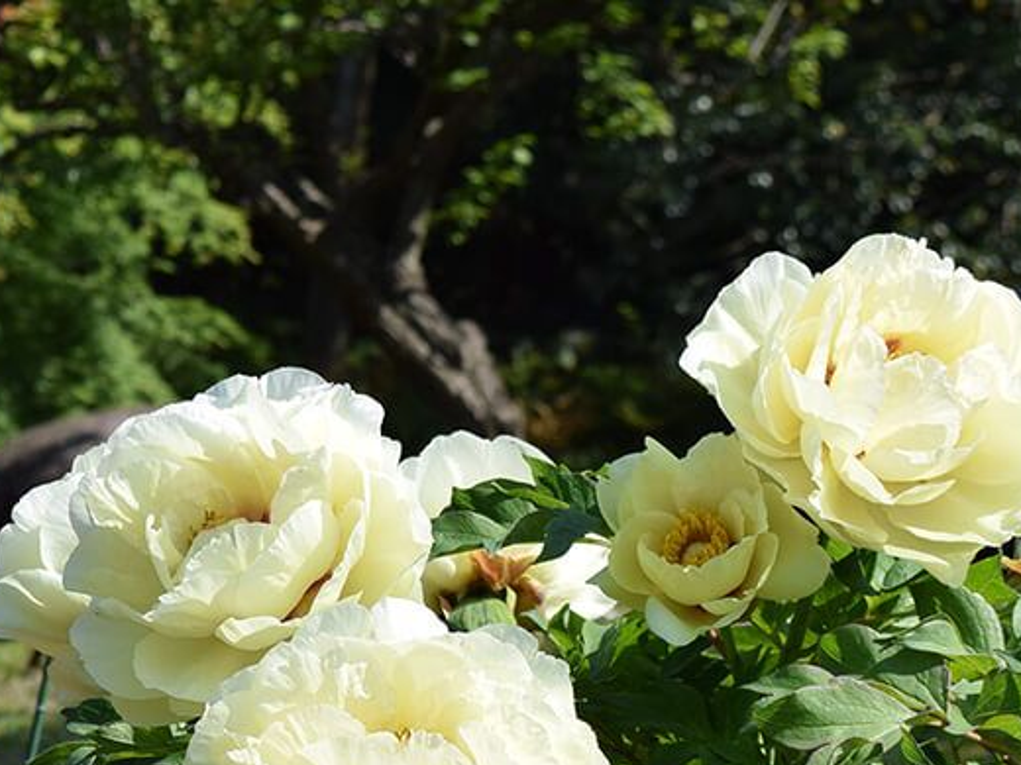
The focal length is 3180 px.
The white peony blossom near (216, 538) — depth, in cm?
155.2
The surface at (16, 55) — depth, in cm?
530.1
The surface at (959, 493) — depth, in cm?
158.6
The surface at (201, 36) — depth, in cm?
519.2
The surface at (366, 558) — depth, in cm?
157.8
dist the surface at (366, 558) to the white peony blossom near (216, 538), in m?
0.076
